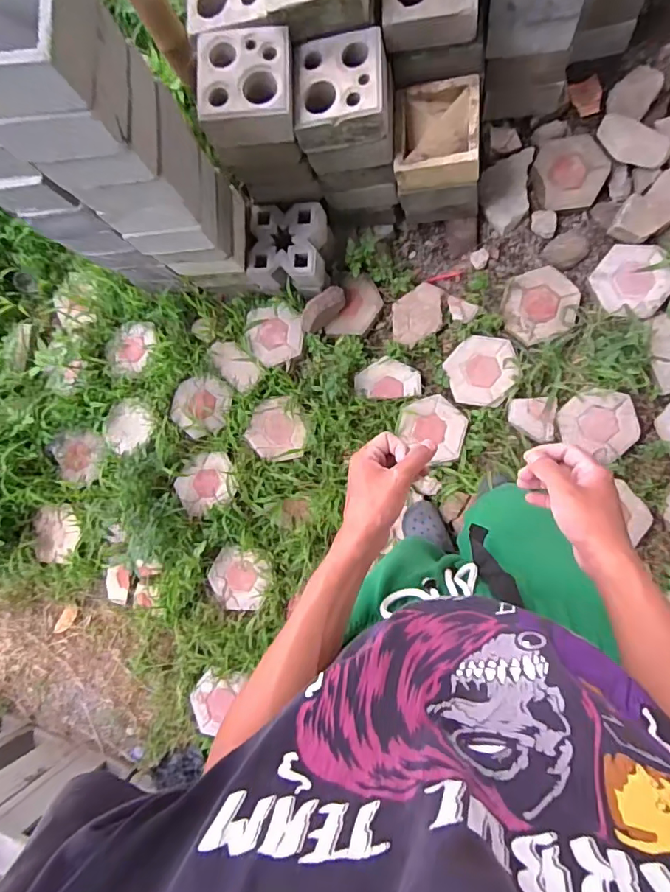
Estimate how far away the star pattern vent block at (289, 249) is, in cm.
142.6
